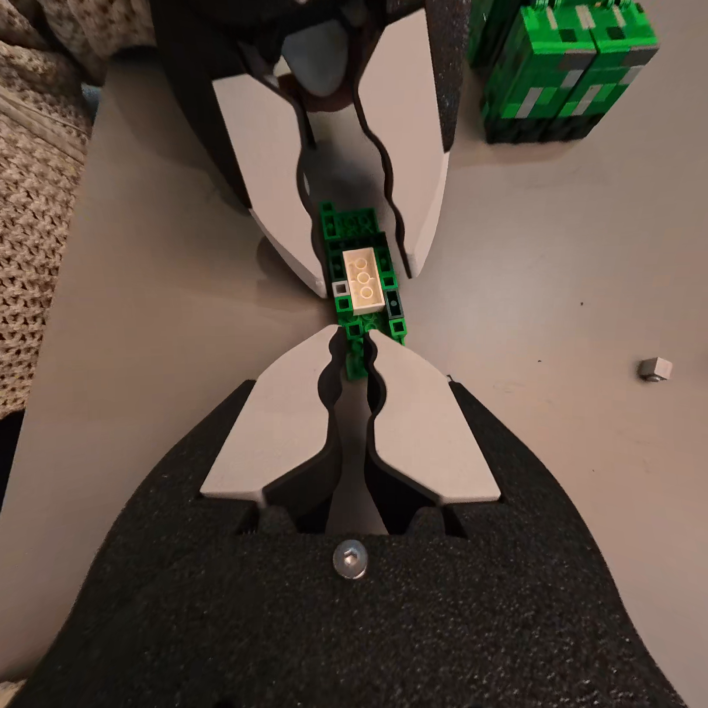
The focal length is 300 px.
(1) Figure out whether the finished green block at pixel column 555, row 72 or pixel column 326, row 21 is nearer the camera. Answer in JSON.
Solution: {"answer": "pixel column 326, row 21"}
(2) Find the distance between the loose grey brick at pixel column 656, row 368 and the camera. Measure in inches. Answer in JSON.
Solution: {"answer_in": 6.1}
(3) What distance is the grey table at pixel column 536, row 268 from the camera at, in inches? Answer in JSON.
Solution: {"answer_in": 6.9}
